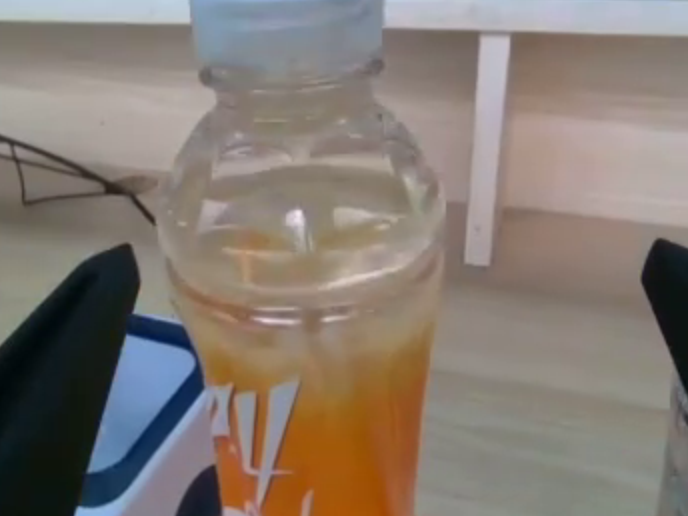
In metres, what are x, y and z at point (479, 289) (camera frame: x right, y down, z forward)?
(0.092, 0.022, 0.444)

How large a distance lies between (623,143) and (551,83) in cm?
7.1

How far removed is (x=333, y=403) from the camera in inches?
6.12

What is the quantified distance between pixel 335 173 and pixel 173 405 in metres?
0.147

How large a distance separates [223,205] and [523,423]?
0.820ft

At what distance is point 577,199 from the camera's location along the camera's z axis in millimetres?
523

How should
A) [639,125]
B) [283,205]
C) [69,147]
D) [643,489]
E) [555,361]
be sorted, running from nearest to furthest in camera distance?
[283,205]
[643,489]
[555,361]
[639,125]
[69,147]

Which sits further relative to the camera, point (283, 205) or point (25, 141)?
point (25, 141)

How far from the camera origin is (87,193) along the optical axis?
606 mm

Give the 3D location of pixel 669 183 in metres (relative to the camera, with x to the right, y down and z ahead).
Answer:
(0.245, -0.056, 0.492)

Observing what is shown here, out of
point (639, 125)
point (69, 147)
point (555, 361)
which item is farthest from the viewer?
point (69, 147)

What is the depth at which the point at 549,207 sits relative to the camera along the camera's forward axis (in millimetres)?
534

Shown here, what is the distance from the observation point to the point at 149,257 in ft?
1.642

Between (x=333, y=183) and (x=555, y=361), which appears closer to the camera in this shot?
(x=333, y=183)

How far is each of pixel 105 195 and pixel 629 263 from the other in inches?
17.57

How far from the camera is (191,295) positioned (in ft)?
0.493

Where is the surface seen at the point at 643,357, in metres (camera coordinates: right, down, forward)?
(0.176, 0.059, 0.381)

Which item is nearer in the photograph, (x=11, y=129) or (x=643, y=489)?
(x=643, y=489)

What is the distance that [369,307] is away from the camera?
147 millimetres

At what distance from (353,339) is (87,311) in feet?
0.211

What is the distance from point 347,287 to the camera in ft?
0.473

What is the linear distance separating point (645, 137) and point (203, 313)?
0.431m

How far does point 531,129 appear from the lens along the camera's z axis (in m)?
0.508
